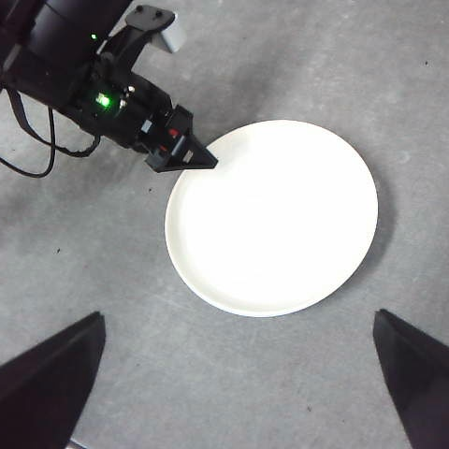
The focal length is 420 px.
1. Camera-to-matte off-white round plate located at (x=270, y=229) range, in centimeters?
42.0 cm.
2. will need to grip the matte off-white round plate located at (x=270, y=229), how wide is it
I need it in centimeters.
20.9 cm.
